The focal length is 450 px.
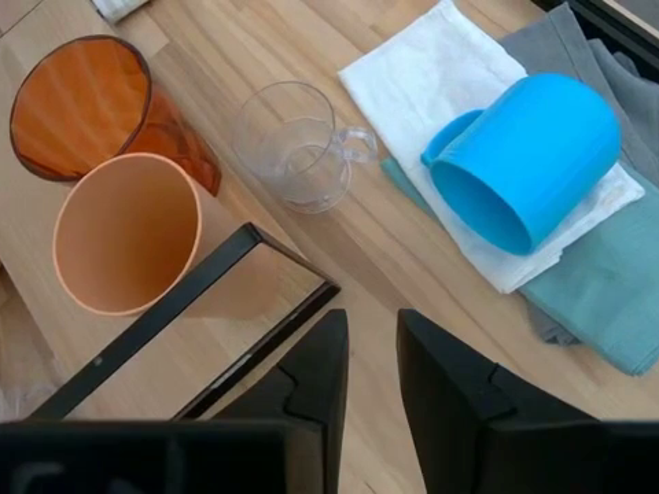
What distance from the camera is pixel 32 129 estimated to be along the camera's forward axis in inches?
10.09

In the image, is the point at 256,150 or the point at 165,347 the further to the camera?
the point at 256,150

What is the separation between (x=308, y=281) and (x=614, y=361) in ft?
0.65

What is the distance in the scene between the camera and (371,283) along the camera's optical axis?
34.3cm

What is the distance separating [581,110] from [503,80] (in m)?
0.10

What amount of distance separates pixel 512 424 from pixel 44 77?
0.30m

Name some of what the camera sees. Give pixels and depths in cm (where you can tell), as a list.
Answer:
- small clear handled glass (298, 144)
- bright blue mug (525, 158): 24.6 cm

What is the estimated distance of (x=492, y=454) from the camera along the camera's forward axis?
0.198 ft

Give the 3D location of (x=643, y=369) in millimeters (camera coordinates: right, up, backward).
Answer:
(180, -70, -248)

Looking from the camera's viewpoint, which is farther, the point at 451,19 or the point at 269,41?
the point at 269,41

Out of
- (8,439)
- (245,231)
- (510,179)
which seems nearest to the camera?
(8,439)

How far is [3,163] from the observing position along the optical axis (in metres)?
0.40

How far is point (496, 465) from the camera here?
2.34 inches

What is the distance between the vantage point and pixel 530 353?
304 millimetres

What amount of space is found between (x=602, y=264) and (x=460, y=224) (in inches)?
3.73

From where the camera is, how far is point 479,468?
0.06m

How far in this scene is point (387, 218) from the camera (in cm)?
35.3

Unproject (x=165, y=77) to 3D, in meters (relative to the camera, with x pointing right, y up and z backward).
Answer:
(-0.161, 0.166, -0.437)
